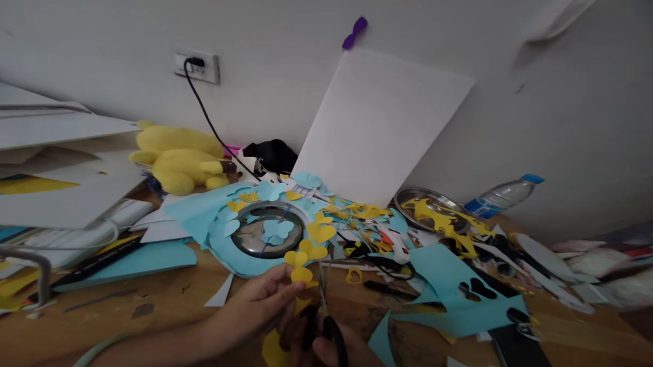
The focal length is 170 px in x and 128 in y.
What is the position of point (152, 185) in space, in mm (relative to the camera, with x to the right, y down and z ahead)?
(-371, 6, 337)

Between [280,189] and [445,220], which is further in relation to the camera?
[445,220]

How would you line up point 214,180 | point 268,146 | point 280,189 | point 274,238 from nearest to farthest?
point 274,238, point 280,189, point 214,180, point 268,146

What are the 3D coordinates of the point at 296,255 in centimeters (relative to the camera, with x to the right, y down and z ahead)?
(-4.7, 14.8, 26.2)

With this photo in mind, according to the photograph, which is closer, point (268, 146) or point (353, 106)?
point (353, 106)

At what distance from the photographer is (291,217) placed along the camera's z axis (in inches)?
13.88

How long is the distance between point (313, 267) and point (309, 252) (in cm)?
5.6

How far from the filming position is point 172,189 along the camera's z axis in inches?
11.96

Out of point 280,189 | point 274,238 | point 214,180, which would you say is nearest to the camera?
point 274,238

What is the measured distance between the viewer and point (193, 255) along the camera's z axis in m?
0.259

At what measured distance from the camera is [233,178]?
43.8cm

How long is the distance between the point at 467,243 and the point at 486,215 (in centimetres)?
16.4

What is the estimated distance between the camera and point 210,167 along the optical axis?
35.6cm

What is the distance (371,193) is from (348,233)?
15.7cm

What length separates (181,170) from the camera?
0.326 metres

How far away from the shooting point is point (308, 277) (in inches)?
7.68

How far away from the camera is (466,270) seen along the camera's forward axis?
344 mm

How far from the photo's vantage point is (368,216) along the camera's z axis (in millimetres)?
432

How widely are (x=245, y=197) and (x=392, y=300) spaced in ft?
1.105

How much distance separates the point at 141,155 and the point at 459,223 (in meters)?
0.723

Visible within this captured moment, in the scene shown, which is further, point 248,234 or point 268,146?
point 268,146

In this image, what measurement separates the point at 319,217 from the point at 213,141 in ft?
1.253

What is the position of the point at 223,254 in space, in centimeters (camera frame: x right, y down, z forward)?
(-14.8, 13.5, 23.4)
